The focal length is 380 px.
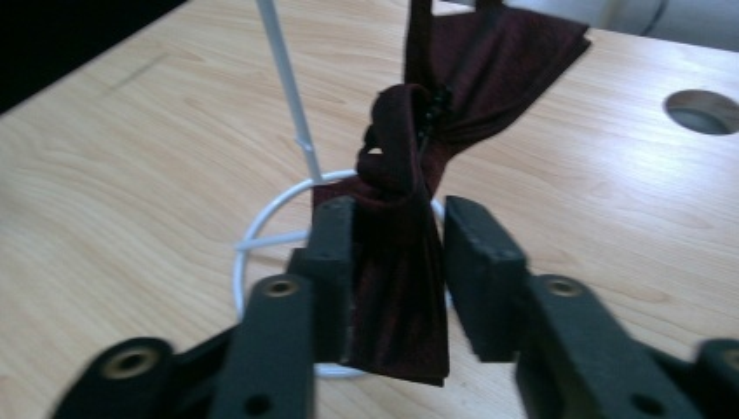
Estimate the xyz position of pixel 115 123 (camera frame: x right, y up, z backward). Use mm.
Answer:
(-231, 78, -344)

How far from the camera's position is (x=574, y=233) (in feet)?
0.73

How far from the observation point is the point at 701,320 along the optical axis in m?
0.19

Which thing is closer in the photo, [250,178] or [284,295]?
[284,295]

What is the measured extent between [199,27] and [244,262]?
342 millimetres

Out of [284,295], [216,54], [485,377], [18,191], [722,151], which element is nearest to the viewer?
[284,295]

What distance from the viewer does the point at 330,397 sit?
0.605 ft

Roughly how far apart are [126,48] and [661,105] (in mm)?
526

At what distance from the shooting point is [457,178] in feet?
0.84

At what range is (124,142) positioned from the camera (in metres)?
0.32

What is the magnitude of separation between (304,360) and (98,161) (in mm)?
344

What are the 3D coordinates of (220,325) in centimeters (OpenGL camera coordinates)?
(-8.4, -6.6, -21.3)

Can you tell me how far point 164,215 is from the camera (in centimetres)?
26.8

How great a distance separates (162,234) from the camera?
0.26 metres

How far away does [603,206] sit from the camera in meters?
0.23

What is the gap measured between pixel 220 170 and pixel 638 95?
1.054 ft

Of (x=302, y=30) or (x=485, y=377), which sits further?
(x=302, y=30)
